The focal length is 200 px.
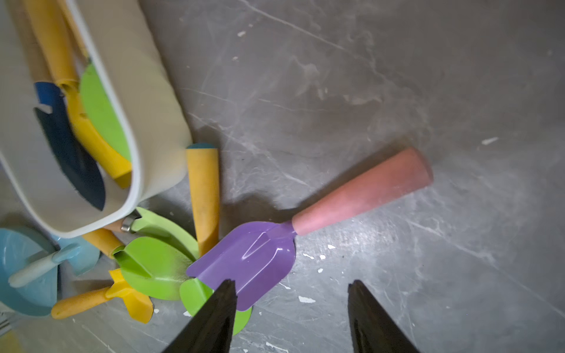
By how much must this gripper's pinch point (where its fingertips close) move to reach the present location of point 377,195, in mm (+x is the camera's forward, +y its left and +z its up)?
(37, -59, 40)

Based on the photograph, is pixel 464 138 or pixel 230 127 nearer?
pixel 464 138

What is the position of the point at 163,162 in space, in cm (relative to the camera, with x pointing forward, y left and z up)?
(14.7, 9.3, 1.0)

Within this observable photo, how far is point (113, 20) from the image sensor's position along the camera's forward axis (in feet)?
0.443

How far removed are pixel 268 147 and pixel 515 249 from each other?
7.43 inches

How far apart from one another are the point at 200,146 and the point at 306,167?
0.091 m

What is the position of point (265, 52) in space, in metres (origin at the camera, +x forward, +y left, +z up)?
(0.156, 0.018, 0.091)

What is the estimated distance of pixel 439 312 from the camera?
0.159 m

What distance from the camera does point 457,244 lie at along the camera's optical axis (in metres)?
0.145

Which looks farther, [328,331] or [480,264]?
[328,331]

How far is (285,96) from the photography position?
0.519 ft

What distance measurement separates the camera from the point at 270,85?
160 millimetres

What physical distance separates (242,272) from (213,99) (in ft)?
0.482

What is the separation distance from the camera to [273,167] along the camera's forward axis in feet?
0.574

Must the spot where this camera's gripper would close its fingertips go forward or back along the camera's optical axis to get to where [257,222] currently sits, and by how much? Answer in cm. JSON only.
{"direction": "forward", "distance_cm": 7.1}

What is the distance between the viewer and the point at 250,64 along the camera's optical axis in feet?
0.527

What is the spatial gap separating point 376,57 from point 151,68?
0.554ft

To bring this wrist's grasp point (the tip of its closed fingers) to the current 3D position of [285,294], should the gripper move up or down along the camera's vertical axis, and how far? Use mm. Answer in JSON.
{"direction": "down", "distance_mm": 61}

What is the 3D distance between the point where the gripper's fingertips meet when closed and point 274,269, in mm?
96

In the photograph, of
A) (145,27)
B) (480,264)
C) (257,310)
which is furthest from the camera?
(257,310)

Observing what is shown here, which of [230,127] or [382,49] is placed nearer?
[382,49]

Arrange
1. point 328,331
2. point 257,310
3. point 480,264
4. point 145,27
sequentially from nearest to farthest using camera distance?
point 480,264 → point 145,27 → point 328,331 → point 257,310

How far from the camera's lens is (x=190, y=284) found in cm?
19.4

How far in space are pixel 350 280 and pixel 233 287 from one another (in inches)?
4.80

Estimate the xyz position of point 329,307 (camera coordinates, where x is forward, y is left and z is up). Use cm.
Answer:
(18.9, -3.9, -11.5)

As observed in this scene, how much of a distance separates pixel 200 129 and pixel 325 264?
0.163 meters

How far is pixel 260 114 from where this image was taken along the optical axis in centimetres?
16.7
